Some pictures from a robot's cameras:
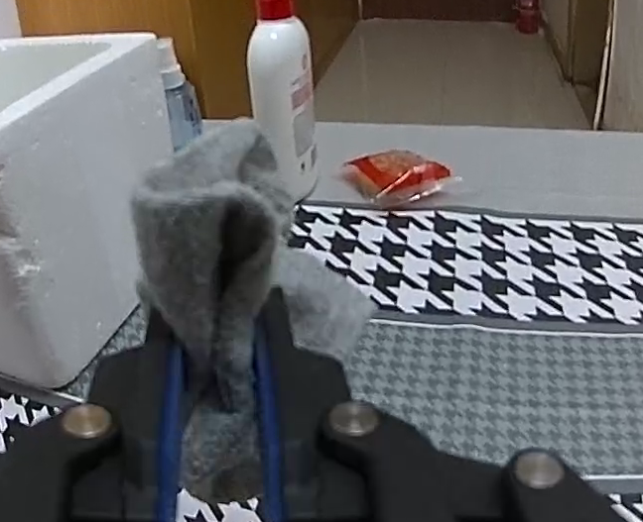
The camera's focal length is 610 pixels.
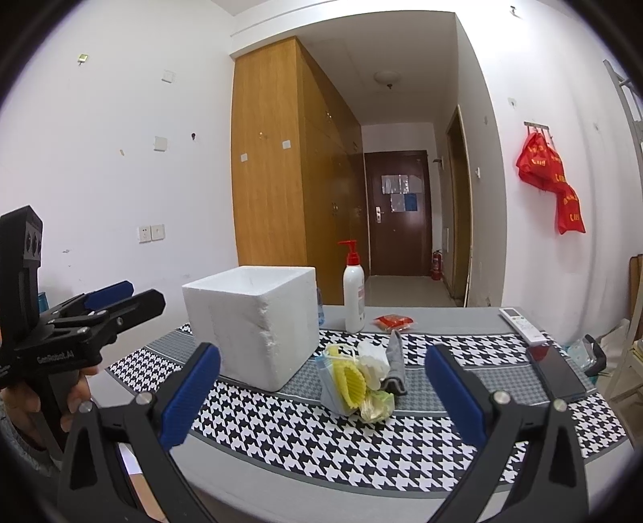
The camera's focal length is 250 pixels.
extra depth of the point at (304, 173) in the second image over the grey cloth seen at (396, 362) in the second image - 127 centimetres
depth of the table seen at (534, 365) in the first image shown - 33 centimetres
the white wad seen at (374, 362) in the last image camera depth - 26 centimetres
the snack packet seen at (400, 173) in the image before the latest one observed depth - 48 centimetres
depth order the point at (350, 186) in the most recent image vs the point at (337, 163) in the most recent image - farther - The point at (350, 186) in the most recent image
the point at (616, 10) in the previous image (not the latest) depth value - 182 centimetres
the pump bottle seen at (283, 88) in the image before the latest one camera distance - 43 centimetres
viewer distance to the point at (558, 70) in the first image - 285 centimetres
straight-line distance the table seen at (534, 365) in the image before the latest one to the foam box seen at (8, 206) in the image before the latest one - 29 centimetres
